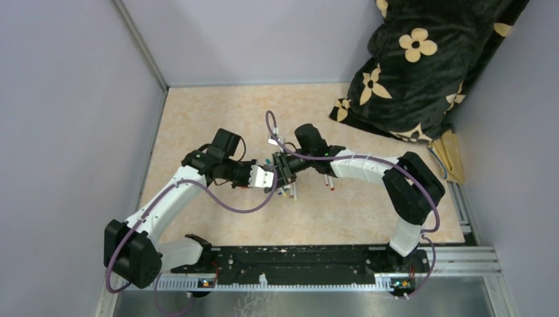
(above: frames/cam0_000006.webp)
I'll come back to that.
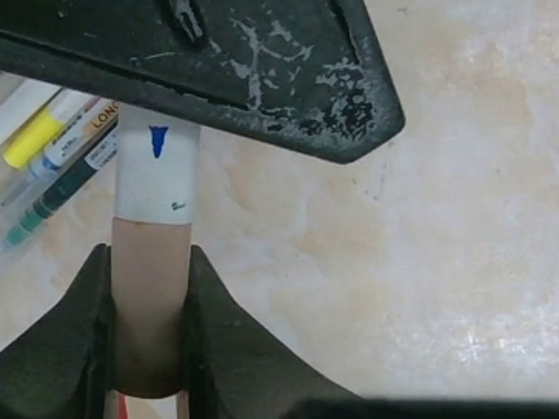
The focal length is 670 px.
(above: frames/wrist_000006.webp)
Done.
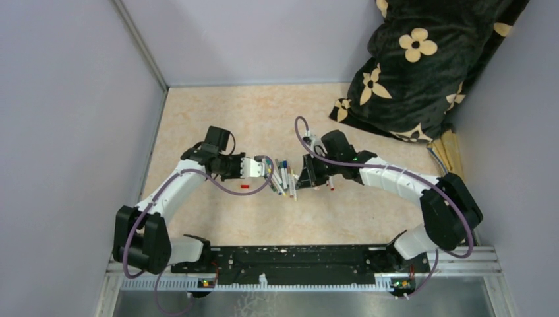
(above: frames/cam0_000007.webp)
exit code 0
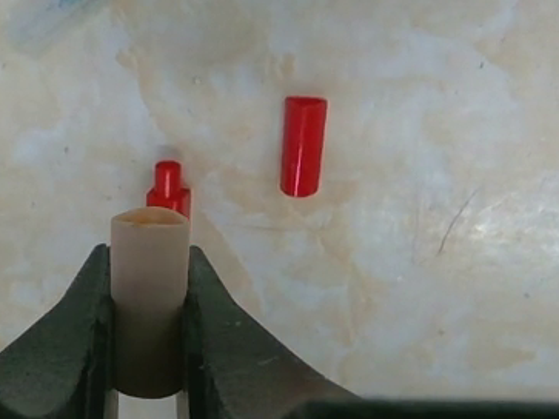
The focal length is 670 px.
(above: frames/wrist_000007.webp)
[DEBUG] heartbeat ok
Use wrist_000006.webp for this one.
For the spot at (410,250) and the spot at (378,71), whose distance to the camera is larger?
The spot at (410,250)
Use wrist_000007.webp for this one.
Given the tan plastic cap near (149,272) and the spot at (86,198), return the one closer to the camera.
The tan plastic cap near (149,272)
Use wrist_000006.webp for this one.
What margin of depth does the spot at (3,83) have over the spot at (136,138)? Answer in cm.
17.3 cm
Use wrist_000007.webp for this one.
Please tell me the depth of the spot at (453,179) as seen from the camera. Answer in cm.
21.4 cm
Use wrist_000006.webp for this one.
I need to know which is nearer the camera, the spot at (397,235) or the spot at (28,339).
The spot at (28,339)
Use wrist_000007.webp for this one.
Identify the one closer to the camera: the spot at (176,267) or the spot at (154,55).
The spot at (176,267)
